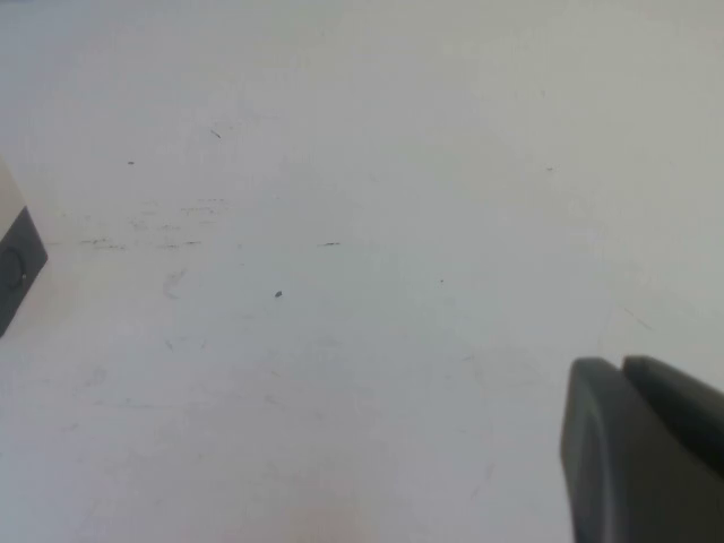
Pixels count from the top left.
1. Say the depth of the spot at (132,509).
Approx. 26.0 cm.
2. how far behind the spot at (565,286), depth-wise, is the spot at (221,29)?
Approx. 24.3 cm.
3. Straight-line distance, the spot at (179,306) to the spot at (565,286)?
Approx. 19.3 cm.
